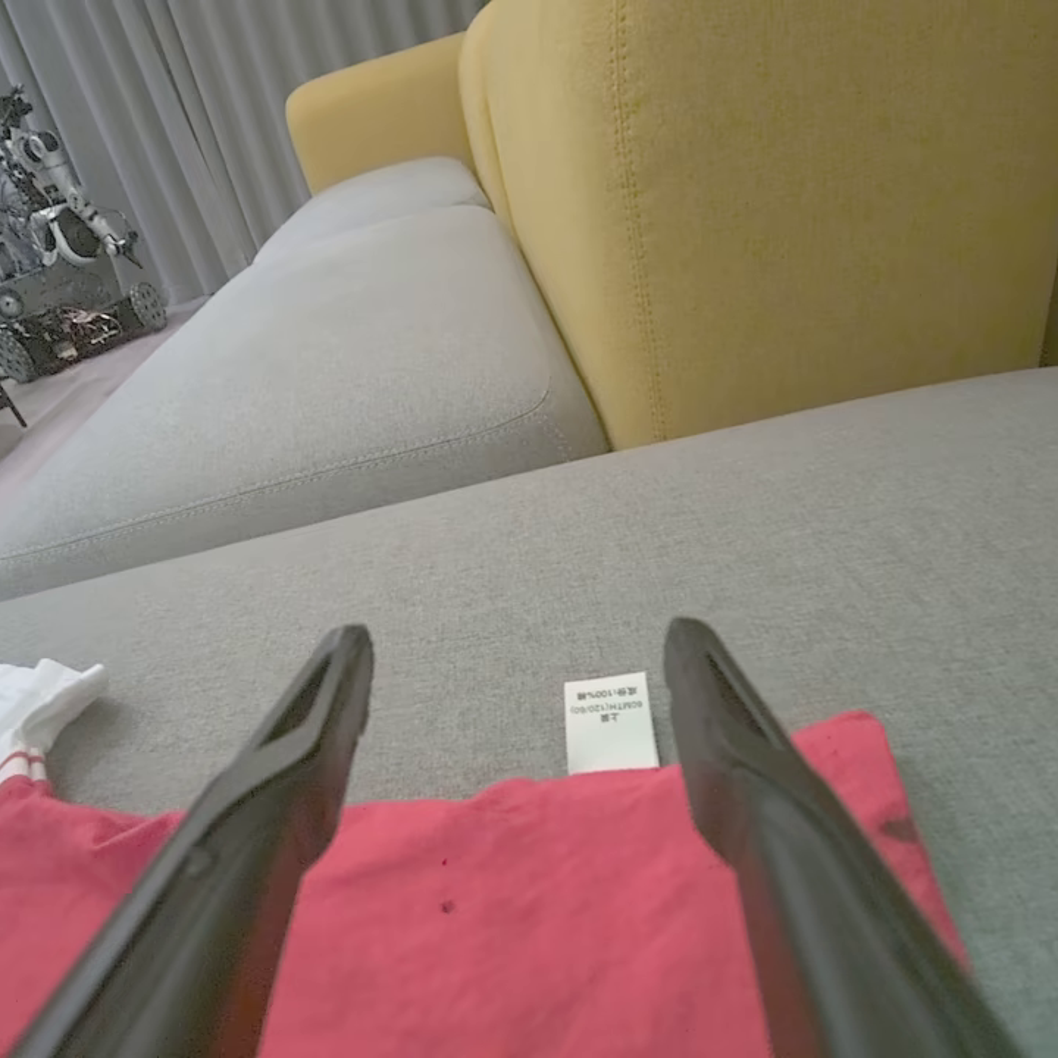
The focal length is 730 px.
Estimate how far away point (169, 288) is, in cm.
338.4
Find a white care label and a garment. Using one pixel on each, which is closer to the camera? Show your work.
White care label: pixel (609, 703), depth: about 22.8 cm
Garment: pixel (517, 920), depth: about 17.6 cm
Comparison: 17.6 < 22.8
Answer: garment
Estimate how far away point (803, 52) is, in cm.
38.7
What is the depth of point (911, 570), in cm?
25.4
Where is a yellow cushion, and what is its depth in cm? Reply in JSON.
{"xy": [373, 115], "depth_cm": 239.8}
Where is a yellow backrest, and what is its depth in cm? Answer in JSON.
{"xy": [773, 166], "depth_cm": 41.8}
